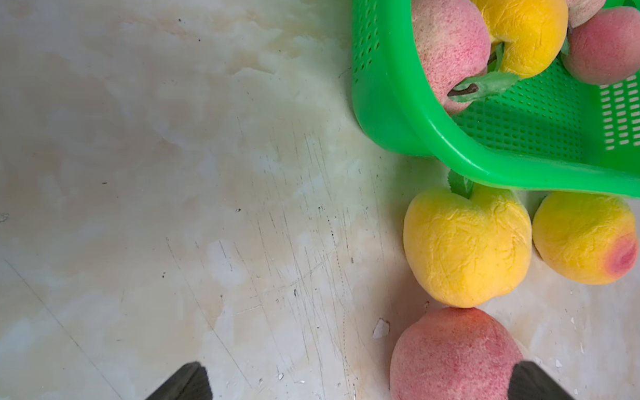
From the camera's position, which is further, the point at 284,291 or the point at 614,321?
the point at 614,321

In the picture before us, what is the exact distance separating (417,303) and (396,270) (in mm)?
28

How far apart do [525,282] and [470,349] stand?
0.499 feet

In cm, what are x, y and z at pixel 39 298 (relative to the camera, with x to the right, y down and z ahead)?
(-11.6, 3.8, 15.9)

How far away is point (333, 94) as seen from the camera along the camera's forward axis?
0.226 metres

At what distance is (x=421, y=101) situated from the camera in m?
0.133

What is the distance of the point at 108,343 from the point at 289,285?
0.282ft

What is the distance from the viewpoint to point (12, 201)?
0.158 meters

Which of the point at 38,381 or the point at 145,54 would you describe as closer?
the point at 38,381

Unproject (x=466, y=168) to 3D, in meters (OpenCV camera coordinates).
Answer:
(0.062, -0.013, 0.141)

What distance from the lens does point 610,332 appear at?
33.6 cm

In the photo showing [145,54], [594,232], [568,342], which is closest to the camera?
[145,54]

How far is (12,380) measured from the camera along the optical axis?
0.154 meters

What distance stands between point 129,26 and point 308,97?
0.098 meters

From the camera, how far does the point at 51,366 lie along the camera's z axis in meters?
0.159

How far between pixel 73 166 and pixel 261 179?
85mm

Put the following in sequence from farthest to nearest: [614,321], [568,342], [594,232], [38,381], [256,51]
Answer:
[614,321] > [568,342] > [594,232] > [256,51] > [38,381]

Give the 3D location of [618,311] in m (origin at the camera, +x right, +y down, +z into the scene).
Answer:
(0.323, 0.113, 0.348)

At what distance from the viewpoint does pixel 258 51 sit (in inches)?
8.22

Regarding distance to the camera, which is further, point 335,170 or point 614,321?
point 614,321

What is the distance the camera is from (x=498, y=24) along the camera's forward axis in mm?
229

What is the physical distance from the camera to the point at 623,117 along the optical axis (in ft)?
1.095

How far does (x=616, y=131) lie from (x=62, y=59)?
1.523ft
